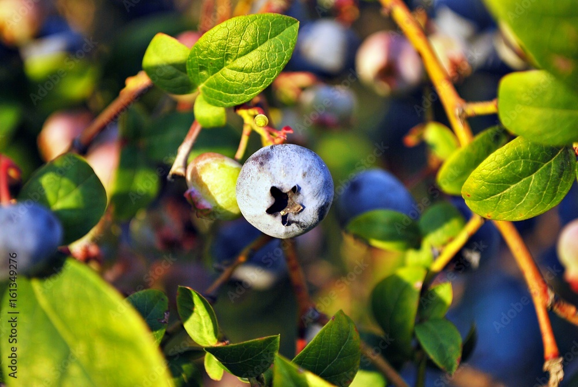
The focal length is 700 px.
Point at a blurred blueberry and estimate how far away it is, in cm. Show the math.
Location: (373, 195)
Edges: (335, 196), (411, 195)
Size in pixels = sqrt((411 - 335)**2 + (196 - 195)**2) = 76 px
True size ~ 1.5 cm
Distance from the camera = focal length * true size / size in pixels = 700 * 1.5 / 76 = 13.8 cm
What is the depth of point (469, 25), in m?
0.17
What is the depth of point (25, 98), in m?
0.15
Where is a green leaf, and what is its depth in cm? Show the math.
Location: (241, 57)
Edges: (198, 85), (297, 21)
Size in pixels = sqrt((297 - 198)**2 + (85 - 21)**2) = 118 px
True size ~ 1.7 cm
Distance from the camera = focal length * true size / size in pixels = 700 * 1.7 / 118 = 10.1 cm
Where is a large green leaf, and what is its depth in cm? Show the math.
Location: (519, 181)
Edges: (465, 199), (575, 161)
Size in pixels = sqrt((575 - 465)**2 + (199 - 161)**2) = 116 px
True size ~ 1.6 cm
Distance from the camera = focal length * true size / size in pixels = 700 * 1.6 / 116 = 9.7 cm
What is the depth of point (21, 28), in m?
0.15
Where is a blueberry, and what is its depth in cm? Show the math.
Location: (284, 190)
Edges: (236, 191), (332, 189)
Size in pixels = sqrt((332 - 236)**2 + (191 - 189)**2) = 96 px
True size ~ 1.3 cm
Distance from the camera = focal length * true size / size in pixels = 700 * 1.3 / 96 = 9.5 cm
